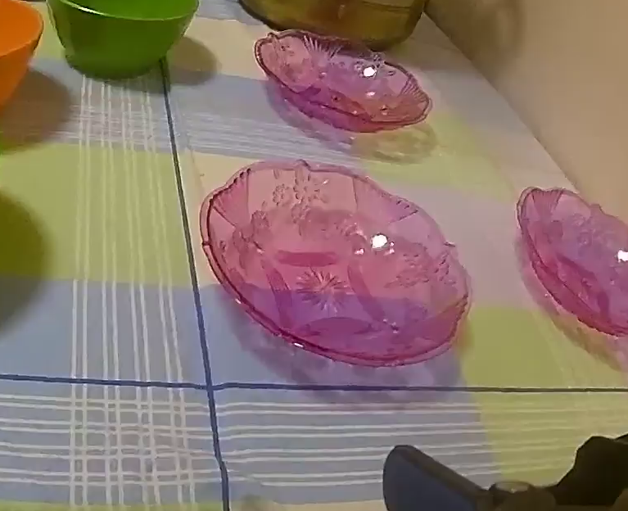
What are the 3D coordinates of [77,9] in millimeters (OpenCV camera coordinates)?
(-194, -217, 471)

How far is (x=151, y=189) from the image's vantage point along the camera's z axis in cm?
44.2

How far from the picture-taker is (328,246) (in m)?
0.45

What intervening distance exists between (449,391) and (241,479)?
0.16 meters

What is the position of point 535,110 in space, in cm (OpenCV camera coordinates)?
(29.7, -19.1, 75.9)

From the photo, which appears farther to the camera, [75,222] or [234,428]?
[75,222]

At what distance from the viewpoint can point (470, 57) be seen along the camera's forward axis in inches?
34.85

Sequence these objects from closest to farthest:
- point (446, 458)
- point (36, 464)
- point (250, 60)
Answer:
point (36, 464), point (446, 458), point (250, 60)

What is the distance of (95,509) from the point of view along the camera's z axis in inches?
10.20

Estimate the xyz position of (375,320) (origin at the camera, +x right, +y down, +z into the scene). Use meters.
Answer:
(0.042, 0.043, 0.410)

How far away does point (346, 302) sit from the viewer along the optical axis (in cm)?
41.4

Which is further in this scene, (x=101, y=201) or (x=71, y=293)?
(x=101, y=201)

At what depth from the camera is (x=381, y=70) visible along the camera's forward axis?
0.64 metres

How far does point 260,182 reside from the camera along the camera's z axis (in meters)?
0.43

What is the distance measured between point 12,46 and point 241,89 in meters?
0.22

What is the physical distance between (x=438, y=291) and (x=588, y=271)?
234mm

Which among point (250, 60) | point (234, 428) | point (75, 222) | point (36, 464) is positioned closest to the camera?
point (36, 464)

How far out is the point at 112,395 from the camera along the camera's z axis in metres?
0.31

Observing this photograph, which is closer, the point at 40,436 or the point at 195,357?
the point at 40,436

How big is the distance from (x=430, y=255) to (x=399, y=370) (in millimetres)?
90

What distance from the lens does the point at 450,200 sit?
22.02 inches

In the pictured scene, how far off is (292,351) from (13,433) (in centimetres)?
17.2
